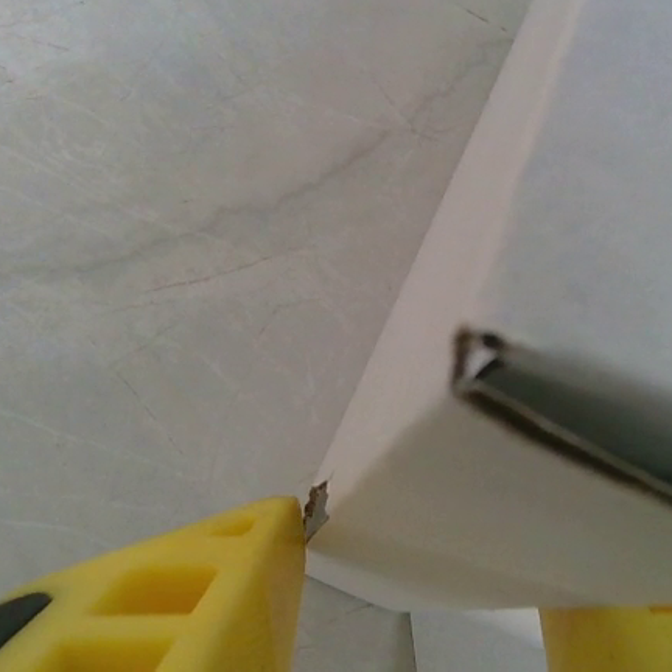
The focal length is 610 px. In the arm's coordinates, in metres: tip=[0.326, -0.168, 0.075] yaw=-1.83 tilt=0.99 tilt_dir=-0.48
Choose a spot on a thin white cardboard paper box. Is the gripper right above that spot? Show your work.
Thin white cardboard paper box: pixel (599, 360)
Going straight down, the gripper lands at: (418, 531)
Error right in the image ≈ -0.010 m (measured parallel to the ground, though from here the point appears right of the landing spot)
Error up in the image ≈ 0.002 m
Image right, in the arm's axes = (cos(yaw), sin(yaw)) = (cos(-1.83), sin(-1.83)) = (-0.256, -0.967)
Image up, in the arm's axes = (-sin(yaw), cos(yaw)) = (0.967, -0.256)
Move = error right × image right + error up × image up = -0.010 × (-0.256, -0.967) + 0.002 × (0.967, -0.256) = (0.004, 0.009) m
Target = tip + move = (0.326, -0.168) + (0.004, 0.009) = (0.330, -0.159) m
Length of the move = √(0.004² + 0.009²) = 0.010 m
Lined up (within 0.02 m)? 0.010 < 0.02, so yes
